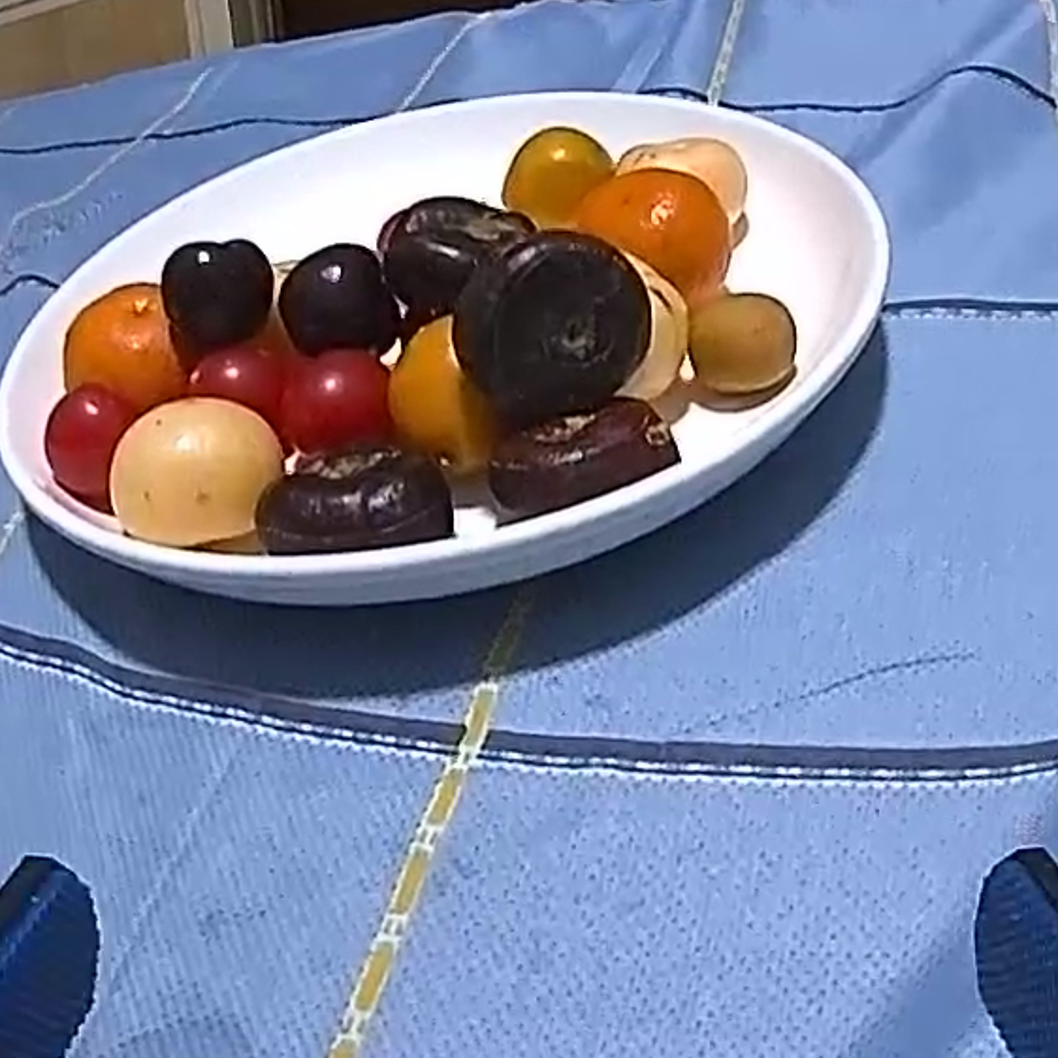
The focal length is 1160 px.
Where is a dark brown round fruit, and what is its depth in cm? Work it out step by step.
Pixel: (548, 330)
Edge pixels: (464, 370), (641, 281)
Span in pixels = √((641 - 464)² + (370 - 281)²) = 198 px
Real span ≈ 4.3 cm
Distance = focal length × real span / span in pixels = 1160 × 4.3 / 198 = 25.2 cm
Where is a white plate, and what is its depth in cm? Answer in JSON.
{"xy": [819, 236], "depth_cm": 32.2}
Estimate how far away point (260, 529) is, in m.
0.252
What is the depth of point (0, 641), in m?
0.280
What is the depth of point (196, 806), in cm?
23.3
